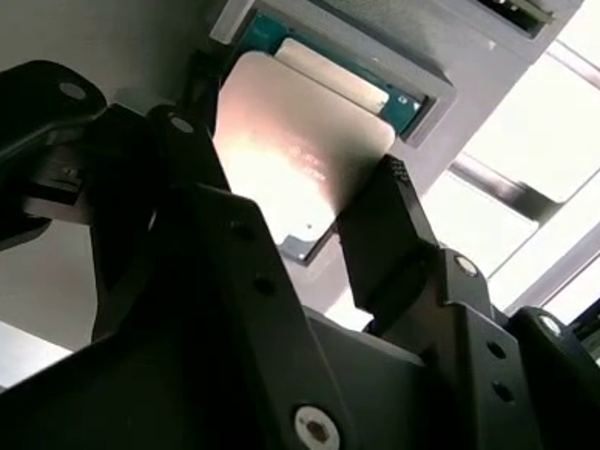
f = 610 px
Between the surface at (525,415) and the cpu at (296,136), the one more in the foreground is the surface at (525,415).
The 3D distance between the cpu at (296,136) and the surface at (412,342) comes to 57 mm.
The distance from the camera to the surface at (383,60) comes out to 140 mm.
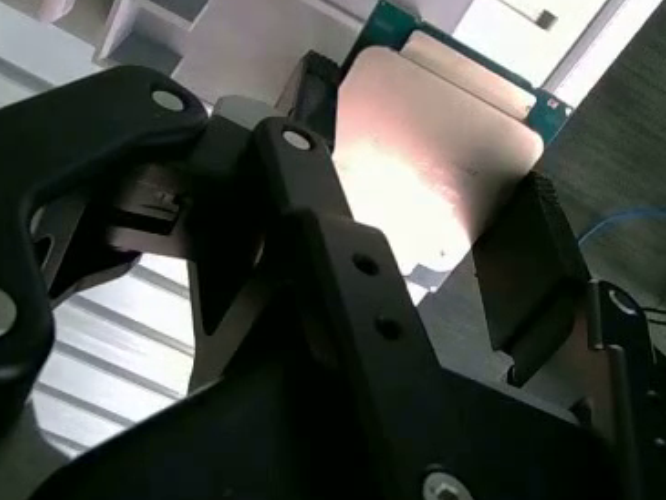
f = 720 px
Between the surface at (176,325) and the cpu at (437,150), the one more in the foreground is the cpu at (437,150).
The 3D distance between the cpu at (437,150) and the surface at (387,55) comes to 22 mm.
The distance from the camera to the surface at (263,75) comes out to 352 mm.
